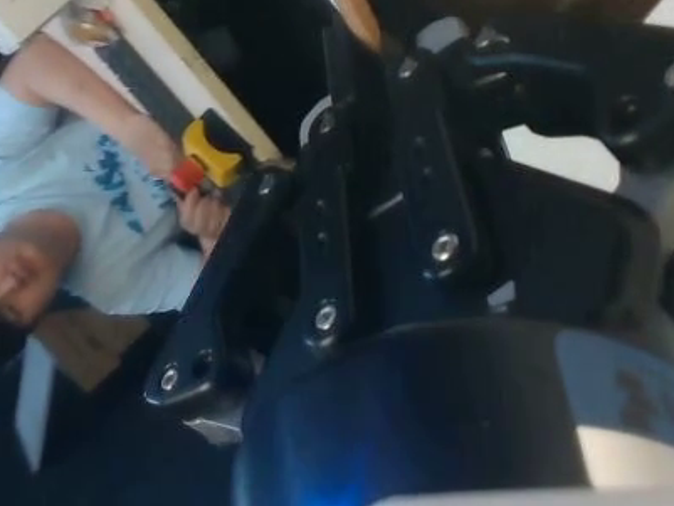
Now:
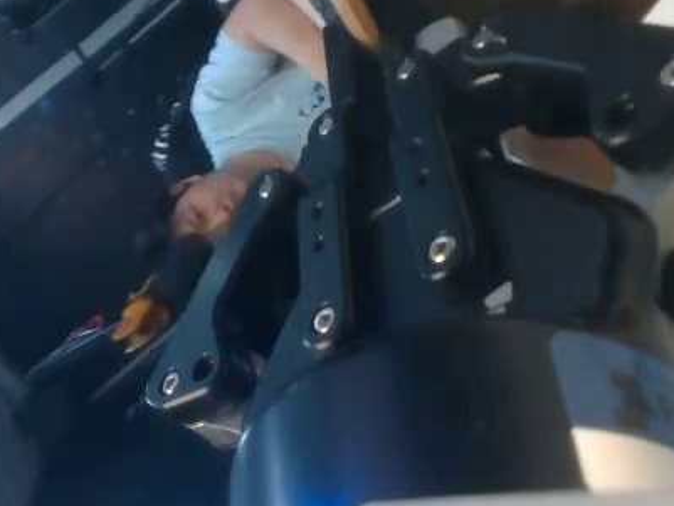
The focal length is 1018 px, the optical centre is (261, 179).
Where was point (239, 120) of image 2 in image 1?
[20, 179]
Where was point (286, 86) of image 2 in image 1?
[70, 141]
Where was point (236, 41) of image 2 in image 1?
[14, 96]
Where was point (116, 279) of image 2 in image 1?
out of view
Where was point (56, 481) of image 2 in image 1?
out of view
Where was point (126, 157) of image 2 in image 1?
out of view
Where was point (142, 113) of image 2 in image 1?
out of view
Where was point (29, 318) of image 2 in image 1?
out of view
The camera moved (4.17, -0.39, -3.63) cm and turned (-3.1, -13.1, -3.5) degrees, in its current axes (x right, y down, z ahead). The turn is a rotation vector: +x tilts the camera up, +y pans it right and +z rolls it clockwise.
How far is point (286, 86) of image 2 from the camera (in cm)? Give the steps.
Same point in image 1: (70, 141)
Lens distortion: small
Without the rotation = (70, 141) rotated by (3.1, 13.1, 3.5) degrees = (309, 82)
Parallax in x = 309 - 286 = 23 px
Pixels from centre = 309 - 261 = 48 px
Depth = (focal length × move right - pixels from centre × move ahead) / parallax = (1018 × 4.17 - 48 × (-3.63)) / 23 = (4245.06 - (-174.24)) / 23 = 4419.3 / 23 = 192.1 cm
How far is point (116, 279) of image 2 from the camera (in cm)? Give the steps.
Same point in image 1: out of view, so can't triangulate
Depth by eye ≈ 482.6 cm
